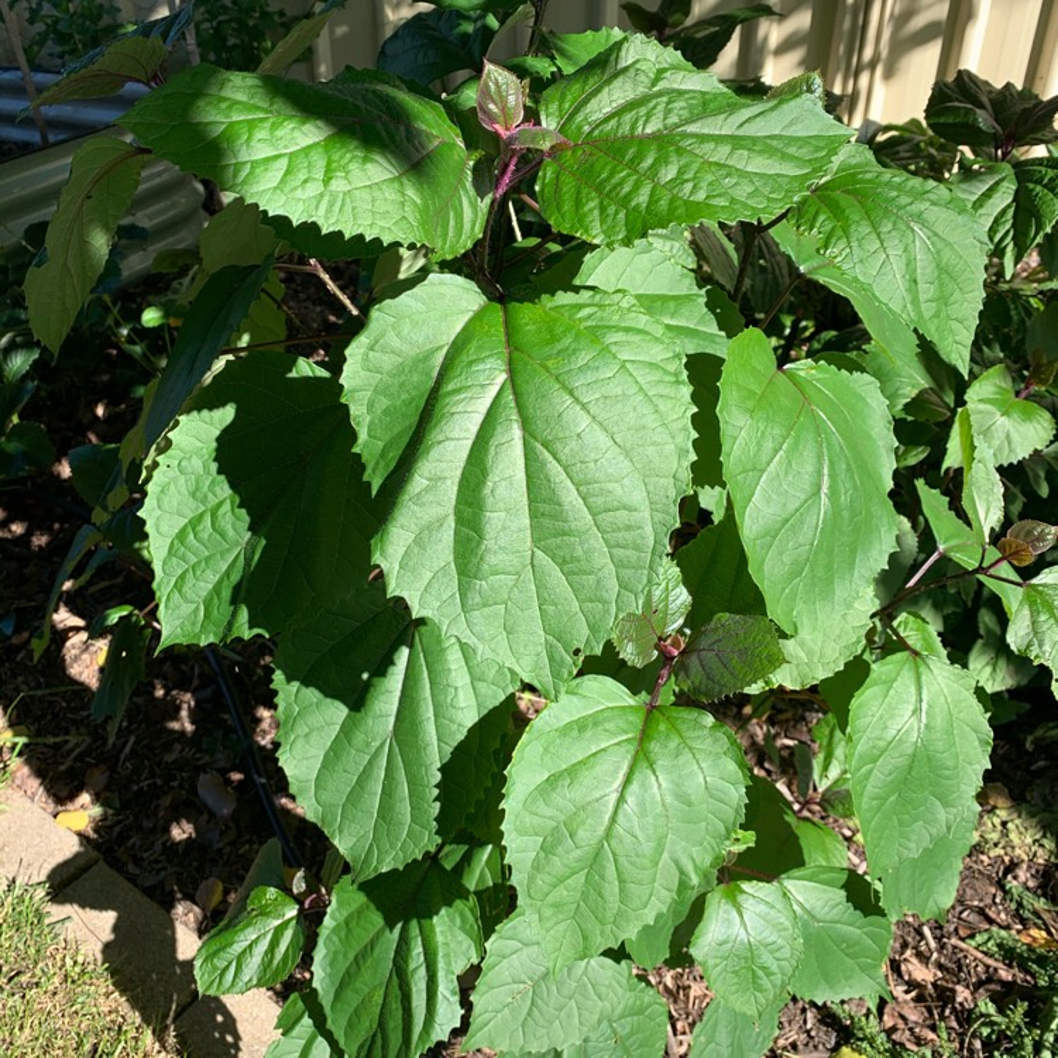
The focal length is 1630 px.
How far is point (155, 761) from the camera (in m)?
1.551
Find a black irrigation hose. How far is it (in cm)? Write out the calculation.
Location: (253, 756)
Endpoints: (208, 646), (295, 866)
Size in pixels = √((295 − 208)² + (866 − 646)²) = 237 px
Real size ≈ 21.4 cm
Depth = focal length × real size / size in pixels = 1630 × 21.4 / 237 = 147.2 cm
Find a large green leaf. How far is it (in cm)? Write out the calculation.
Location: (521, 461)
Endpoints: (467, 281), (566, 676)
Size in pixels = √((566 − 467)² + (676 − 281)²) = 407 px
Real size ≈ 21.4 cm
Depth = focal length × real size / size in pixels = 1630 × 21.4 / 407 = 85.7 cm
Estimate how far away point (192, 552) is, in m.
0.965
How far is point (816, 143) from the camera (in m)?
0.882
